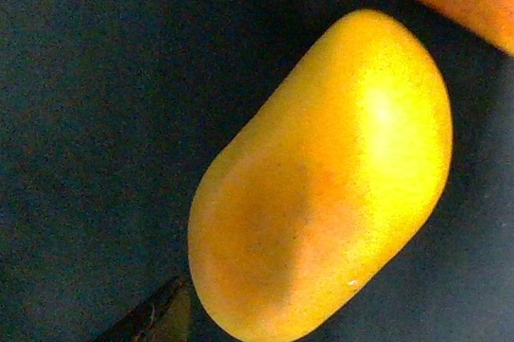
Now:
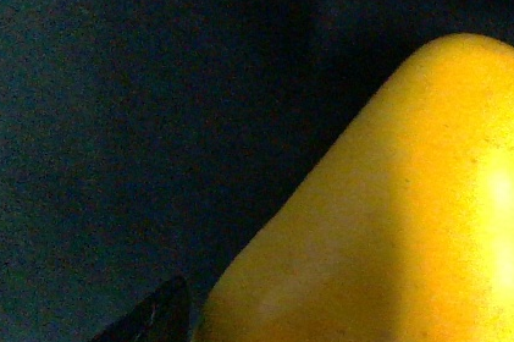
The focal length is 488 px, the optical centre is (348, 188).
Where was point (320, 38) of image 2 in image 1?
[301, 15]
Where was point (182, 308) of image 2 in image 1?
on the gripper
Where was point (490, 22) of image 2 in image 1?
[397, 8]
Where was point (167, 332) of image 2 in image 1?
on the gripper
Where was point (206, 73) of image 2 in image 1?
[232, 35]
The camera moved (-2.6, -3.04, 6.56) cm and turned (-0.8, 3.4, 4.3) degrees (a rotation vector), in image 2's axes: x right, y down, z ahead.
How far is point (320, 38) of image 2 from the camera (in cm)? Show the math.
In image 1: (301, 15)
Lens distortion: small
With the camera's turn undone = (301, 15) rotated by (0.8, -3.4, -4.3) degrees = (258, 11)
Disparity in x = 258 - 320 = -62 px
Pixels from centre = 258 - 348 = -90 px
Depth = (focal length · move right - pixels from centre · move ahead) / disparity = (488 · (-2.6) - (-90) · 6.56) / (-62) = (-1268.8 - (-590.4)) / (-62) = -678.4 / (-62) = 10.9 cm
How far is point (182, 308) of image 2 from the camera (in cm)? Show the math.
In image 1: it moves with the camera, so can't triangulate
Depth by eye ≈ 9.3 cm
